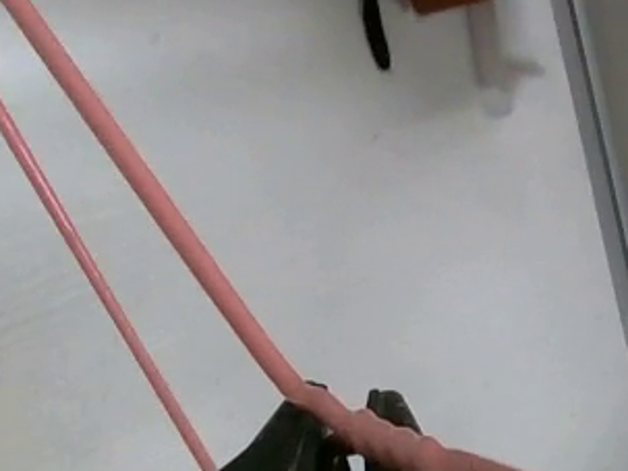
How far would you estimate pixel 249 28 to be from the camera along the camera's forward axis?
0.39m

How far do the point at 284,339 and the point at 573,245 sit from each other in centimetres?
23.4

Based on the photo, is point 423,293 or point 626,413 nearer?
point 423,293

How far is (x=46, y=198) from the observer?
12.73 inches

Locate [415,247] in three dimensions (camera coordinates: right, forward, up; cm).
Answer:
(5.5, 43.7, -0.7)

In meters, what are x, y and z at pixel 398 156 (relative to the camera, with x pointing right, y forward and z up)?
(0.046, 0.435, 0.041)

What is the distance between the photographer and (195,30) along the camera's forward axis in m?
0.37

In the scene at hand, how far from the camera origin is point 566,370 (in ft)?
1.67

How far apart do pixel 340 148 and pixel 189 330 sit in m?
0.12

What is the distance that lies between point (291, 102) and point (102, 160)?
0.327 feet

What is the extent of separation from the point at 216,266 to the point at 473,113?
19.8cm

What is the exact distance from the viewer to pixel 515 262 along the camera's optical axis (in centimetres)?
48.5

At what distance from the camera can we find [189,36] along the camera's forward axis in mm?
367

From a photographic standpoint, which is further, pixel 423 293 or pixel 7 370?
pixel 423 293

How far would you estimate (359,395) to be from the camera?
406mm

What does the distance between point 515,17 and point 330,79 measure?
135 mm

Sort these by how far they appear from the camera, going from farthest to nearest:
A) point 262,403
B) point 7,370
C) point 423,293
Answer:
point 423,293 → point 262,403 → point 7,370

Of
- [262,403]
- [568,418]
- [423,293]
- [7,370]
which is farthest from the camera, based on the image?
[568,418]

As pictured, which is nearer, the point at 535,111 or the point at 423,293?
the point at 423,293

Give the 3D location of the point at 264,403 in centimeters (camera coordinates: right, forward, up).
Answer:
(-2.3, 37.2, -7.8)

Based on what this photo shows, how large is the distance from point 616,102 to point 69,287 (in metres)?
0.42

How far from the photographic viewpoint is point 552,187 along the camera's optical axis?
0.51m

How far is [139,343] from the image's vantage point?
0.34 m
